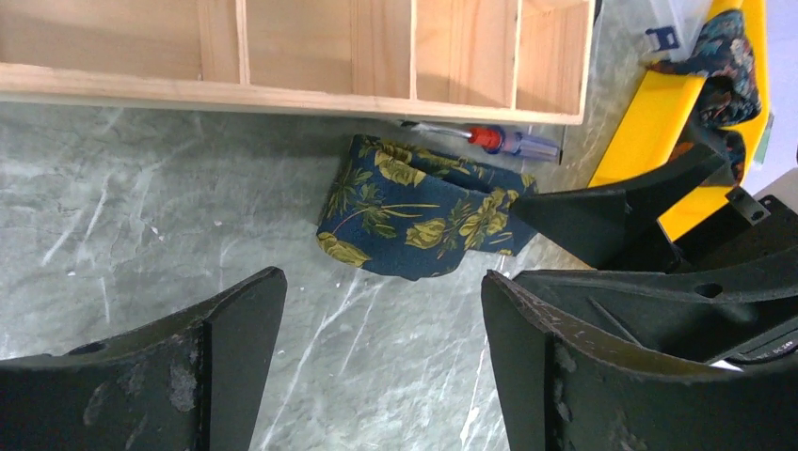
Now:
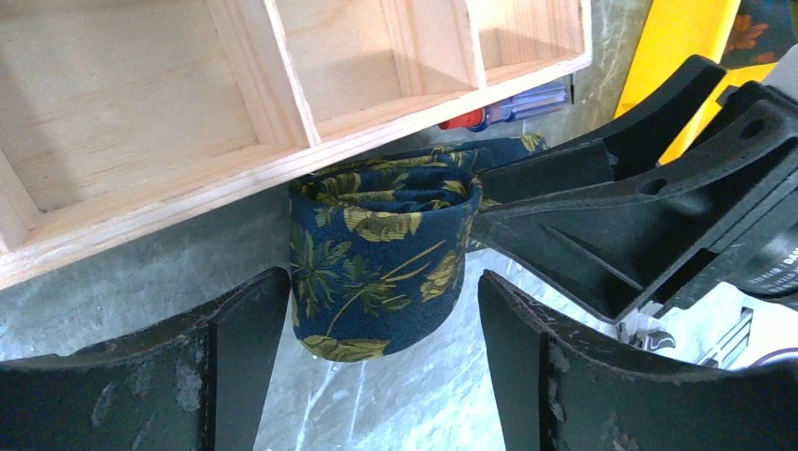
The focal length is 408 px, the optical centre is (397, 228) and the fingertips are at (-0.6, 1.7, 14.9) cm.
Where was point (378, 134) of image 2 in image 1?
[445, 109]
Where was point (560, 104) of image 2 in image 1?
[553, 157]
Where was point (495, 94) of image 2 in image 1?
[519, 116]
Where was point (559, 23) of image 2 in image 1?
[564, 92]
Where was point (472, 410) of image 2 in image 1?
[437, 394]
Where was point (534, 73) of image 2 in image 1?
[547, 114]
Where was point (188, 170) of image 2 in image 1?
[309, 93]
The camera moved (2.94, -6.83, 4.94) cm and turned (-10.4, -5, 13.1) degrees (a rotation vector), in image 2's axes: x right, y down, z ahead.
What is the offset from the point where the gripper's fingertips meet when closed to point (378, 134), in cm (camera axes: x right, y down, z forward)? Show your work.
In image 1: (445, 109)
Lens distortion: small
Without the rotation = (445, 109) rotated by (10.4, 5, -13.1) degrees = (447, 9)
Disparity in y = 9 − 134 = -125 px
Pixels from centre = 9 − 228 = -219 px
Depth = (focal length × move down − pixels from centre × move ahead) ÷ disparity = (408 × (-6.83) − (-219) × 4.94) ÷ (-125) = (-2786.64 − (-1081.86)) ÷ (-125) = -1704.78 ÷ (-125) = 13.6 cm
Right of the camera = (x − centre x) × depth ÷ focal length = (378 − 397) × 13.6 ÷ 408 = -0.6 cm
Down from the camera = (y − centre y) × depth ÷ focal length = (134 − 228) × 13.6 ÷ 408 = -3.1 cm
Offset = (right, down, depth) − fingertips = (-0.6, -3.1, 13.6) − (-0.6, 1.7, 14.9) = (0.0, -4.8, -1.3) cm
Between the fingers? no
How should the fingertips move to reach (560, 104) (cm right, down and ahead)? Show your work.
In image 1: (553, 157)
Lens distortion: small
Without the rotation = (553, 157) rotated by (10.4, 5, -13.1) degrees = (574, 31)
Disparity in y = 31 − 104 = -73 px
Pixels from centre = 31 − 228 = -197 px
Depth = (focal length × move down − pixels from centre × move ahead) ÷ disparity = (408 × (-6.83) − (-197) × 4.94) ÷ (-73) = (-2786.64 − (-973.18)) ÷ (-73) = -1813.46 ÷ (-73) = 24.8 cm
Right of the camera = (x − centre x) × depth ÷ focal length = (560 − 397) × 24.8 ÷ 408 = 9.9 cm
Down from the camera = (y − centre y) × depth ÷ focal length = (104 − 228) × 24.8 ÷ 408 = -7.5 cm
Offset = (right, down, depth) − fingertips = (9.9, -7.5, 24.8) − (-0.6, 1.7, 14.9) = (10.5, -9.2, 9.9) cm
Between the fingers? no
